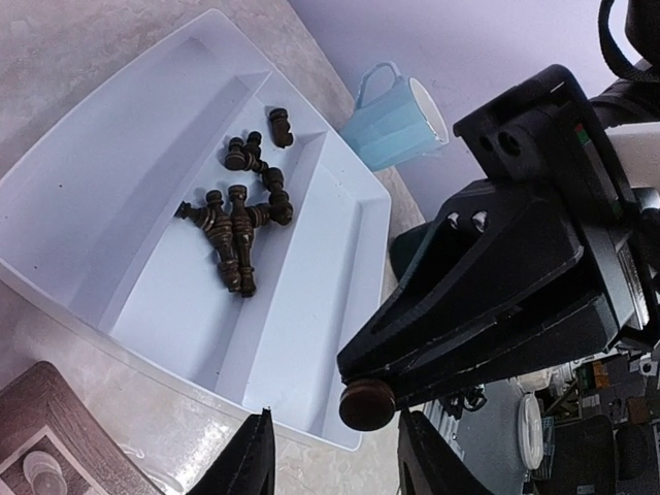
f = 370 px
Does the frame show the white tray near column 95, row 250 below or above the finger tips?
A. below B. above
B.
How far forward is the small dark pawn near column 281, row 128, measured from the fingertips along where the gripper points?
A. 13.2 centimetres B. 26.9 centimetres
B.
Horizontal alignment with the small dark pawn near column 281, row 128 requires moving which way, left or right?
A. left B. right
A.
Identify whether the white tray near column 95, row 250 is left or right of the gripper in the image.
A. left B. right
A.
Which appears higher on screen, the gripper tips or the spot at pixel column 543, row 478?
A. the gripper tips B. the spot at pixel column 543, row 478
A.
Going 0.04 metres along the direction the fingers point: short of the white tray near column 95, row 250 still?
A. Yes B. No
A.
